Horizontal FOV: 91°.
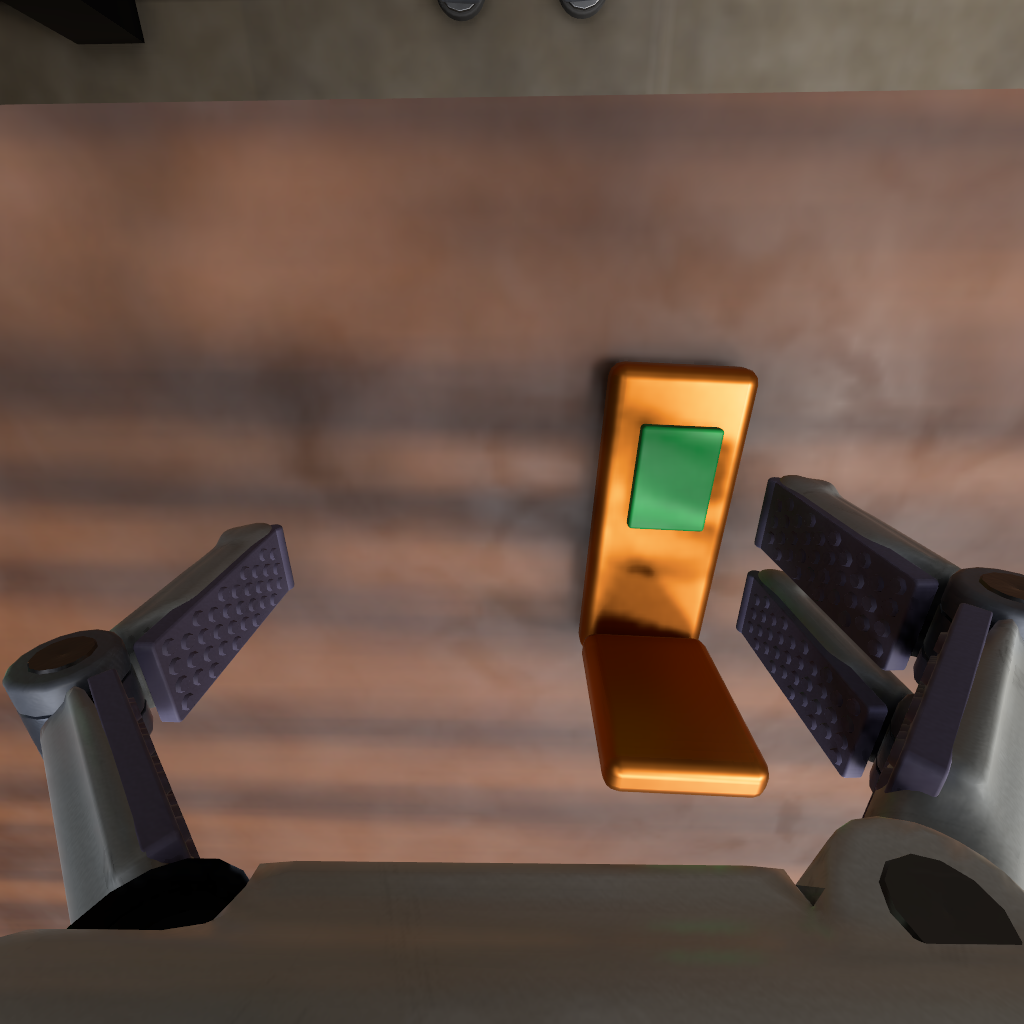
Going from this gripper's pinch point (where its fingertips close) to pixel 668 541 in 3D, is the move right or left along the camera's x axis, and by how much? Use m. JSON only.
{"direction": "right", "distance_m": 0.046}

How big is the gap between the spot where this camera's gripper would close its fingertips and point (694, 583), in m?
0.062

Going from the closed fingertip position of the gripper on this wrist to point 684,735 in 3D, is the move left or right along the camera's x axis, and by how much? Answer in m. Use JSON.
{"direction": "right", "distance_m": 0.042}

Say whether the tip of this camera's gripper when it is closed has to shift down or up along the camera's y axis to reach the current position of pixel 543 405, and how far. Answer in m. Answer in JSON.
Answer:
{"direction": "up", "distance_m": 0.043}

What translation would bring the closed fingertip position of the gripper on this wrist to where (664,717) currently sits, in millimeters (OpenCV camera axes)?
(38, 42, 0)

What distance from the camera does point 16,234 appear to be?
131mm

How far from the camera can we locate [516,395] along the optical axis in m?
0.145

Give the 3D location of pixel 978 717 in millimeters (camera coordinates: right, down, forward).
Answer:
(49, 22, 52)

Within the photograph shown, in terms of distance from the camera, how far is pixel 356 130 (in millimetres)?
120

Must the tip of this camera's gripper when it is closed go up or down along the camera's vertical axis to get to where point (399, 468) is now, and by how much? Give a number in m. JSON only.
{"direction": "up", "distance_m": 0.025}

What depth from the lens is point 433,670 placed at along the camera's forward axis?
0.186 meters

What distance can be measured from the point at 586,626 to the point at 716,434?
7.3cm

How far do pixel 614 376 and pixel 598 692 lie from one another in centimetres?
8.7

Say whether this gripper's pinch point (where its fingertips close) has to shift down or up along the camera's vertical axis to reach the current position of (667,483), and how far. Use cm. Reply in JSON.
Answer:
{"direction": "up", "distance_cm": 1.9}

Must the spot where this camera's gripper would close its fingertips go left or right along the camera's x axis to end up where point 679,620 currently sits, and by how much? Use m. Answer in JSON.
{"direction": "right", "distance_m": 0.053}

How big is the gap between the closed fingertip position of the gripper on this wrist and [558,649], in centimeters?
6.5

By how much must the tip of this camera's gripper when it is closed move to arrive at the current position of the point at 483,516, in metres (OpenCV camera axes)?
(-0.011, -0.010, 0.030)

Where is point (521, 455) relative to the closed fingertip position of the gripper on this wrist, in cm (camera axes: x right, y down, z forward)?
(0.1, -2.9, 2.2)

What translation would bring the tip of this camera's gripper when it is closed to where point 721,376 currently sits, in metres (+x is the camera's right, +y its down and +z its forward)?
(0.054, -0.047, 0.001)
